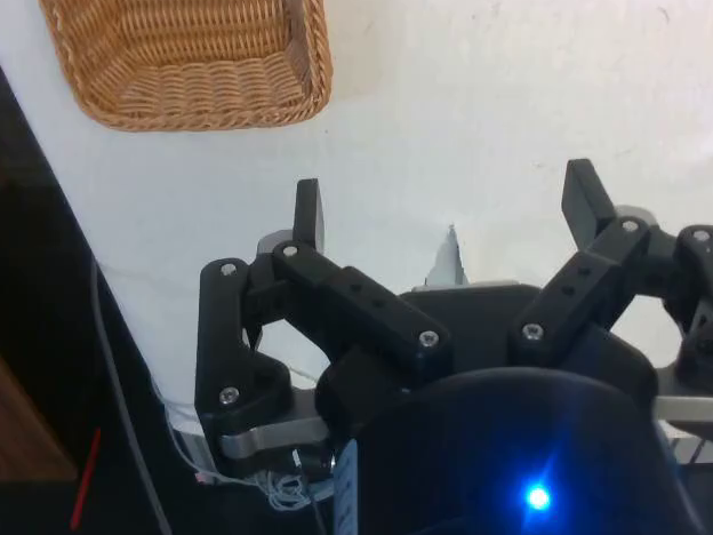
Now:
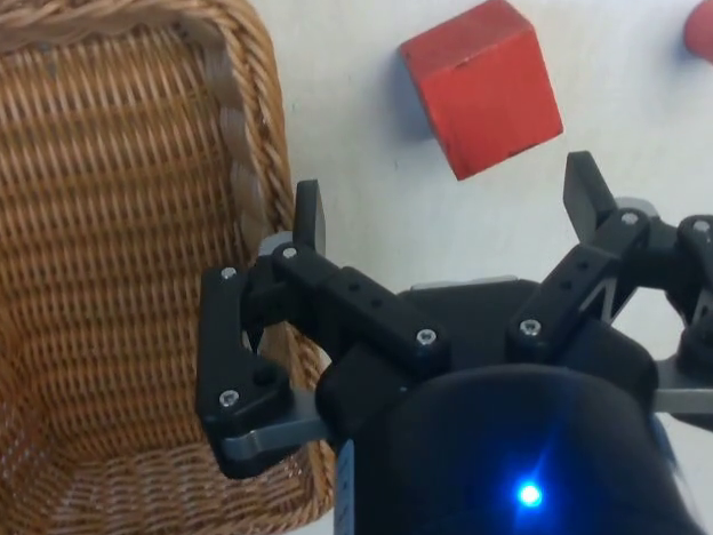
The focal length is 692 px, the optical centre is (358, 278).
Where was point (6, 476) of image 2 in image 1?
[90, 52]
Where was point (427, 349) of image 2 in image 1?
moved
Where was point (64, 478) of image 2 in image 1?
[130, 72]
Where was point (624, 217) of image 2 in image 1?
moved
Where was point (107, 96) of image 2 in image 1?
out of view
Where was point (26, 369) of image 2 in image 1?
out of view
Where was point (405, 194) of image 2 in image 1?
out of view
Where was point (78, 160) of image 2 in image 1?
out of view
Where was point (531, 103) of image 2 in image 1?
out of view
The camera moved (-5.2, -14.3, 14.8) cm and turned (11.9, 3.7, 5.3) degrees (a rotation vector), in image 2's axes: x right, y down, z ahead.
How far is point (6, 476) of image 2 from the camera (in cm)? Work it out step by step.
In image 1: (90, 52)
Lens distortion: small
Without the rotation = (90, 52) rotated by (-11.9, -3.7, -5.3) degrees = (36, 226)
Shift in y = 226 - 476 = -250 px
Pixels from centre = 226 - 278 = -52 px
Depth = (focal length * move down - pixels from centre * move ahead) / shift = (692 * (-14.3) - (-52) * 14.8) / (-250) = (-9895.6 - (-769.6)) / (-250) = -9126 / (-250) = 36.5 cm
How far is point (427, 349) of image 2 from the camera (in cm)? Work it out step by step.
In image 1: it moved, so can't triangulate
Depth by eye: about 13.2 cm
